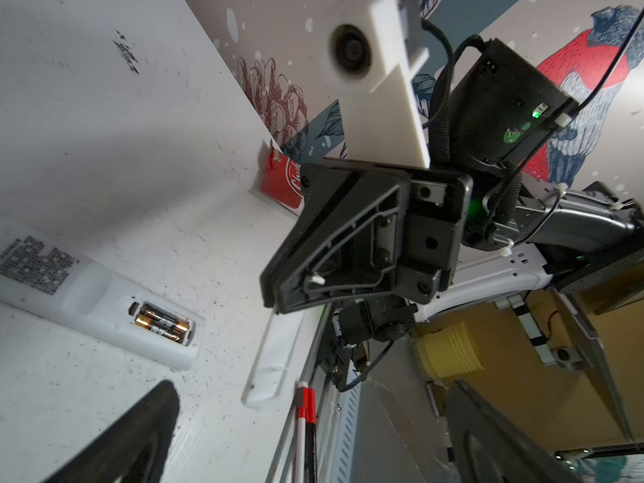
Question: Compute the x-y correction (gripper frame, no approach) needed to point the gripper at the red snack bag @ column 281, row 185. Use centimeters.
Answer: left by 4.8; down by 6.0

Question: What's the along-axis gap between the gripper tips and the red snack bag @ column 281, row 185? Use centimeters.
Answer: 42.9

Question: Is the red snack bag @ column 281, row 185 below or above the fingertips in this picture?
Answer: above

